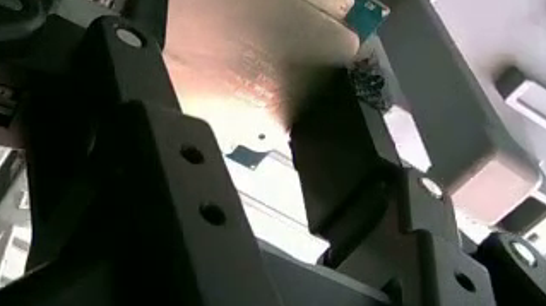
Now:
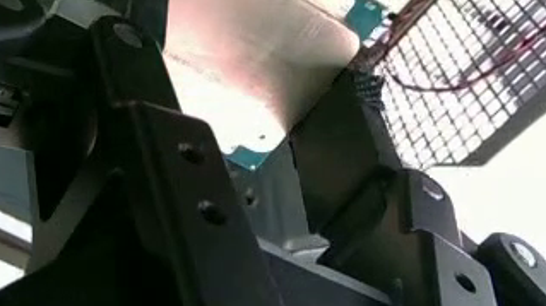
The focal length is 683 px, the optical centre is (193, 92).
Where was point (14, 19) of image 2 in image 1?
on the gripper
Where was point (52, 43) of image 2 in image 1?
on the gripper
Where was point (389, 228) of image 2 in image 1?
on the gripper
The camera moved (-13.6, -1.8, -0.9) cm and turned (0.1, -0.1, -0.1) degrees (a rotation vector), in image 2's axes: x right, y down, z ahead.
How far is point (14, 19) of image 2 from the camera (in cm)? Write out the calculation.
In image 1: it moves with the camera, so can't triangulate
Estimated depth ≈ 10.1 cm
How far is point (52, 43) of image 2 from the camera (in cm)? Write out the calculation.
In image 1: it moves with the camera, so can't triangulate
Estimated depth ≈ 10.8 cm
